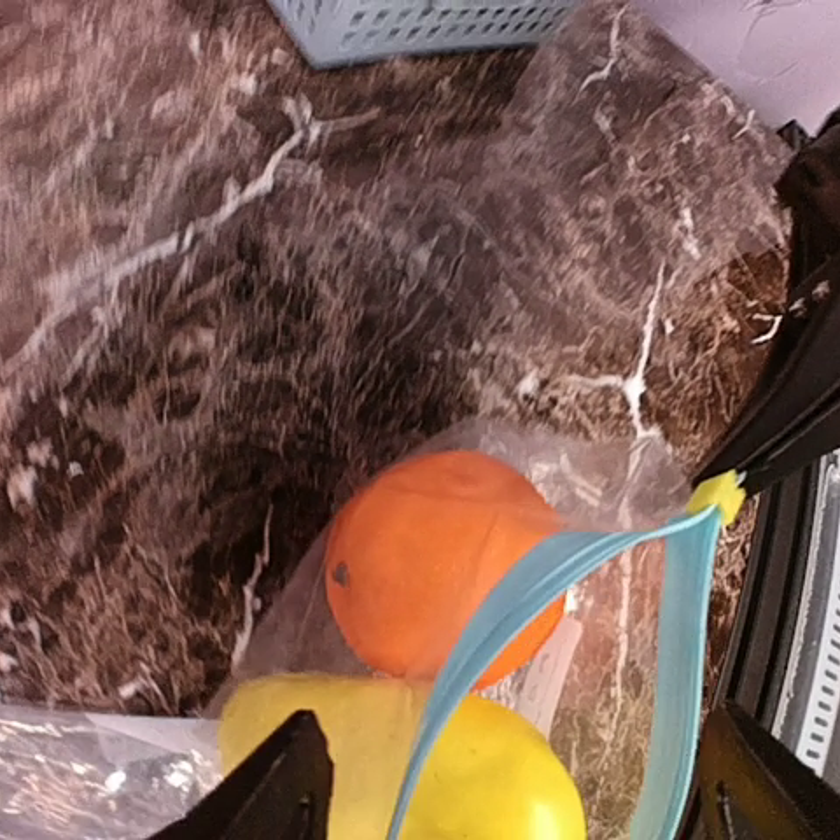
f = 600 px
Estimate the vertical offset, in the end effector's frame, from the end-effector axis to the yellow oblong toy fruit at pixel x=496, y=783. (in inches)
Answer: 1.6 in down
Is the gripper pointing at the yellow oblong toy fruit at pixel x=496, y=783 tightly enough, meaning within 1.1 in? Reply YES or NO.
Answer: NO
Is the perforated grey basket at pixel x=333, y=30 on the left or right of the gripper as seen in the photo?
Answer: Left
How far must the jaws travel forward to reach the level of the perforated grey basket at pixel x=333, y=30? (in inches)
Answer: 9.9 in
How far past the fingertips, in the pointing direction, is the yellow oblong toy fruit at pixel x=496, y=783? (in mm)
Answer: 16 mm
